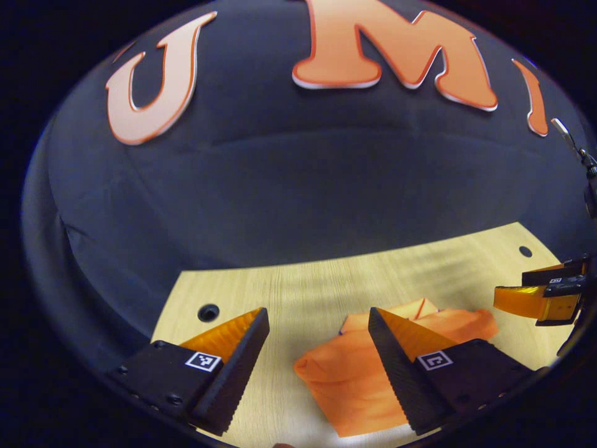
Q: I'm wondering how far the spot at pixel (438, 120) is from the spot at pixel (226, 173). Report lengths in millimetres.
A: 363 mm
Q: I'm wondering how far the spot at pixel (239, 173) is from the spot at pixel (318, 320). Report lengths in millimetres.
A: 312 mm
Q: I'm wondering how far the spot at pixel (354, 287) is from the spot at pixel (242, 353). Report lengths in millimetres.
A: 330 mm
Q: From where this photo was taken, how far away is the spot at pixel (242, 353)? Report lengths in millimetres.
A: 80 mm
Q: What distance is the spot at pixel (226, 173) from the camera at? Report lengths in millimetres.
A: 298 mm
